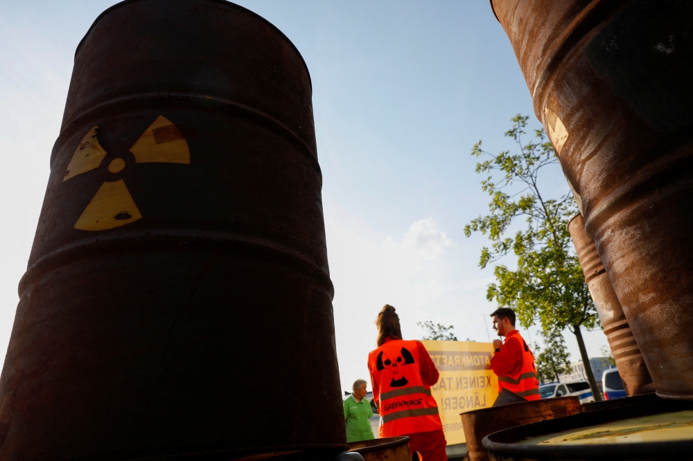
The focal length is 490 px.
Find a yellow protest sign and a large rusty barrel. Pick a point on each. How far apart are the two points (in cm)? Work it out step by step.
Yellow protest sign: at (461, 382), depth: about 397.5 cm
Large rusty barrel: at (610, 313), depth: about 208.8 cm
Offset in the image plane: about 90.2 cm
Depth offset = 397.5 - 208.8 = 188.7 cm
Distance = sqrt(offset in the image plane^2 + depth offset^2) = sqrt(90.2^2 + 188.7^2) = 209.2 cm
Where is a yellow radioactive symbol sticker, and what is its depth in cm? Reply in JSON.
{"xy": [116, 192], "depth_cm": 94.2}
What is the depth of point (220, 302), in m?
0.888
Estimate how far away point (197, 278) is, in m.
0.895
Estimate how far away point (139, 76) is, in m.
1.034
